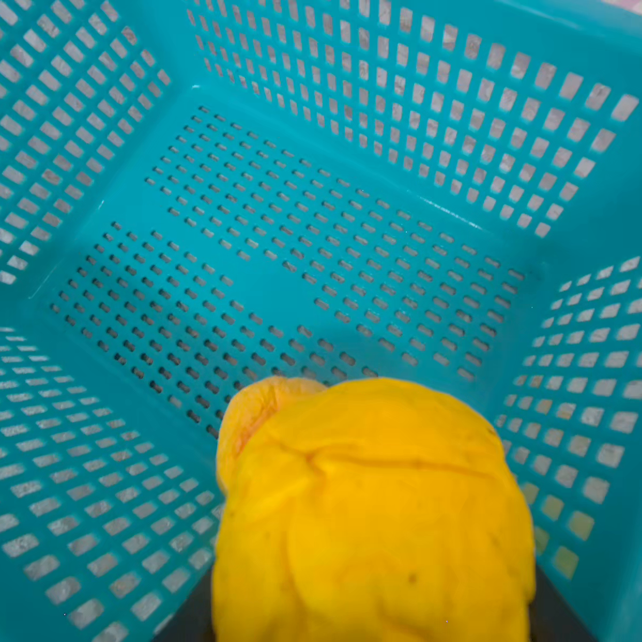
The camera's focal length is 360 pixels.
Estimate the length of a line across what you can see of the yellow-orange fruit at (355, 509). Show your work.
Physical size ≈ 6.0 cm
Endpoints: (223, 509), (529, 509)
Size in the image = 529 − 223 = 306 px
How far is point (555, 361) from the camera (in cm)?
16.5
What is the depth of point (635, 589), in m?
0.085
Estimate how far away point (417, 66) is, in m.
0.169
